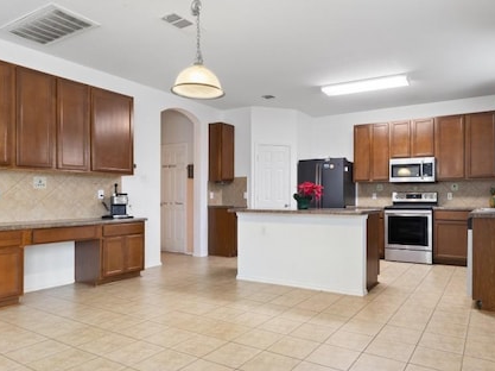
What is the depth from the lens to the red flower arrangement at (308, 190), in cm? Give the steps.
Opposite edges: (296, 190), (323, 191)
Real size across the view ≈ 33.2 cm
Size in the image = √((323 − 296)² + (191 − 190)²) = 27 px
Focal length ≈ 360 px
Distance from the camera = focal length × real size ÷ size in the image = 360 × 33.2 ÷ 27 = 442.7 cm
